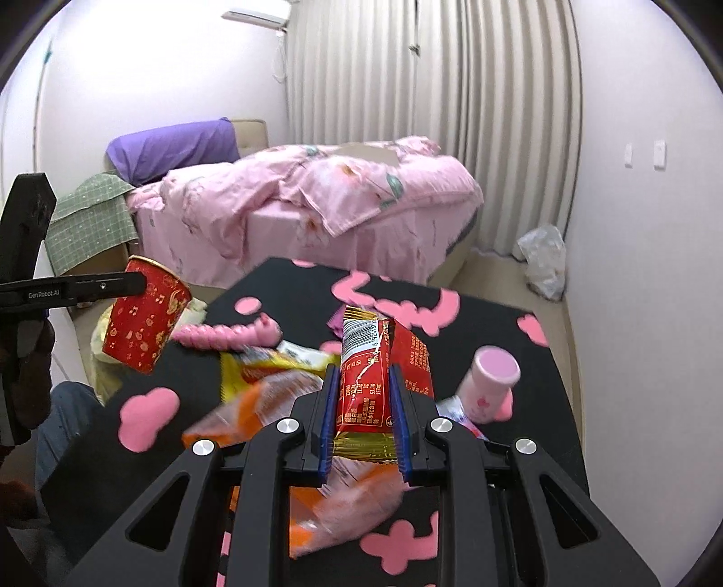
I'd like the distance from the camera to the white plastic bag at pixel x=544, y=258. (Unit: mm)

Around 1427mm.

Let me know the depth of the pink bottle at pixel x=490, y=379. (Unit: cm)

Around 23.3cm.

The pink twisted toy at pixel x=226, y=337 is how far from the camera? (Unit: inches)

Estimated at 11.9in.

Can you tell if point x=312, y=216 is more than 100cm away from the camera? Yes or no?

no

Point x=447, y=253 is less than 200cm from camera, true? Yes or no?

yes

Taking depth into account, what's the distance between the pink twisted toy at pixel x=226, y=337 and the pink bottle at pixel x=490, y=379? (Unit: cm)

About 29.0cm apart.

